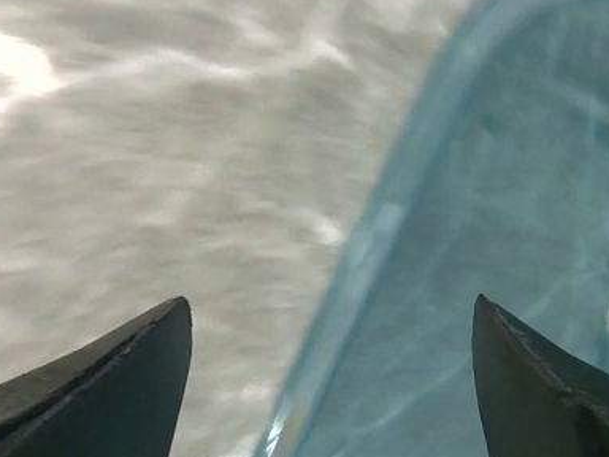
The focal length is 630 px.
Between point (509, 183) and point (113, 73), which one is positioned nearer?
point (113, 73)

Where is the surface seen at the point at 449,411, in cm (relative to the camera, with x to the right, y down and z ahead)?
(7.4, 9.3, 31.0)

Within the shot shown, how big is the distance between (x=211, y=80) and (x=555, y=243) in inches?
7.27

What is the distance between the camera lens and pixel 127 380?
0.111 metres

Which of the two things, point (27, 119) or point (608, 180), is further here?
point (608, 180)

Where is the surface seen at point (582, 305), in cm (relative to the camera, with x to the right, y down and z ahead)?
(14.6, 4.0, 31.6)

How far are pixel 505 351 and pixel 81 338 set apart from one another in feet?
0.683

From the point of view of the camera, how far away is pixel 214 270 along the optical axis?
278mm

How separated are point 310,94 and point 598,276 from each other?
0.177 metres

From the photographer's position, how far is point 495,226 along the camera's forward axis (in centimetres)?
30.0

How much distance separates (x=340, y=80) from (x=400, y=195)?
0.059 m

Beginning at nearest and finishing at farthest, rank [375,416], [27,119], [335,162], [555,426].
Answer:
[555,426] → [27,119] → [335,162] → [375,416]

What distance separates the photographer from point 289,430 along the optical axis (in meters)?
0.295

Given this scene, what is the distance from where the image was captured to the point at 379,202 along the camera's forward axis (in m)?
0.287

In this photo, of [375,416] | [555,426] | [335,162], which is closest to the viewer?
[555,426]

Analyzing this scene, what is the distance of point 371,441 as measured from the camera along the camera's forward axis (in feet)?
0.997

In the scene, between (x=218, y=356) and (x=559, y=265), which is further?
(x=559, y=265)

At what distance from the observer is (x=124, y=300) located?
273mm

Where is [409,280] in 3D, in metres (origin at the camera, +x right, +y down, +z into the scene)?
(0.051, 0.025, 0.296)

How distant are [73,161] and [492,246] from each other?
0.194 metres

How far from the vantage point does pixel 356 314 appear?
0.962 feet

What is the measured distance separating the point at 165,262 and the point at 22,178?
6.6 cm

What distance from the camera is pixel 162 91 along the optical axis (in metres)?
0.264
